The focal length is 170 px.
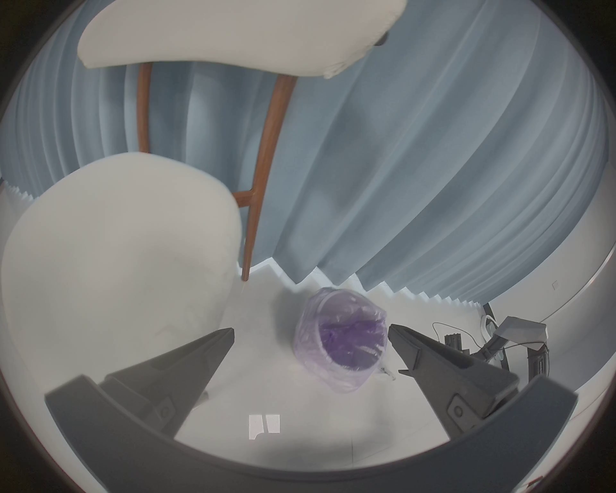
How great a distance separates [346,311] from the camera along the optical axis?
15.90 inches

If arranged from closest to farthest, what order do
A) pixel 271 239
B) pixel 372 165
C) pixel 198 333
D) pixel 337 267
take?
pixel 198 333 < pixel 372 165 < pixel 271 239 < pixel 337 267

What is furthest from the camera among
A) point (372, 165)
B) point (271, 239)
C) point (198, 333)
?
point (271, 239)

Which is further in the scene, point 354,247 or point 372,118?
point 354,247

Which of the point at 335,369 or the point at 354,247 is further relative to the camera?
the point at 354,247

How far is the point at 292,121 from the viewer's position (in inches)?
9.61

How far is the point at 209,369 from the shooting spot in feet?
0.208

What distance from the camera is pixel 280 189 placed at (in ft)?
1.235

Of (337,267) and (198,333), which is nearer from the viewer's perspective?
(198,333)

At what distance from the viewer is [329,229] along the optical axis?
1.454 ft

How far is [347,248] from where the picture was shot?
23.32 inches

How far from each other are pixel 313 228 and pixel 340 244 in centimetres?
16.9

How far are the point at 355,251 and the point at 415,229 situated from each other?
0.236m

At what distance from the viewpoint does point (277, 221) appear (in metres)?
0.493

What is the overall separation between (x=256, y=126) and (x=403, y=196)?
41.7 cm

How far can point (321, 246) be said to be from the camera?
1.592 feet

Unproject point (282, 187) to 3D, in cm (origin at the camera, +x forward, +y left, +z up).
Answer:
(37.5, 6.1, 13.9)

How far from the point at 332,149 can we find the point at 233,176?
0.294 m

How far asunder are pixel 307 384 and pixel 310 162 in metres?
0.672

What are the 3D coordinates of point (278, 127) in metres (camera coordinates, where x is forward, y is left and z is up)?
(0.218, 0.045, 0.181)

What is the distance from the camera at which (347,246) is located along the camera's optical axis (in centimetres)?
58.8

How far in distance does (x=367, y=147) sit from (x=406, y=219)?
234mm

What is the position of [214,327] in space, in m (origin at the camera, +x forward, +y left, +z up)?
(0.133, 0.088, -0.076)
